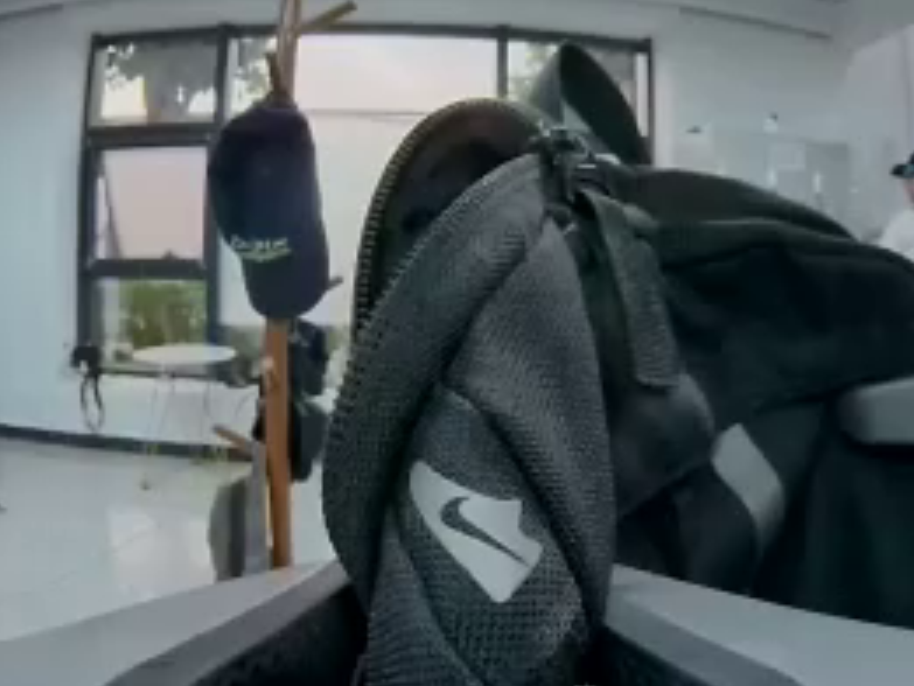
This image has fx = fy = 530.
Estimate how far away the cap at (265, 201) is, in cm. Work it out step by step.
Physical span ≈ 27.3 cm
Opposite edges: (253, 107), (281, 319)
Apparent span = √((281 − 253)² + (319 − 107)²) = 214 px
Distance from the camera = focal length × physical span / apparent span = 530 × 27.3 / 214 = 67.6 cm
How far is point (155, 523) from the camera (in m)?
1.998
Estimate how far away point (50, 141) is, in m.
2.755
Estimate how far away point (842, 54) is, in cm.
270.4
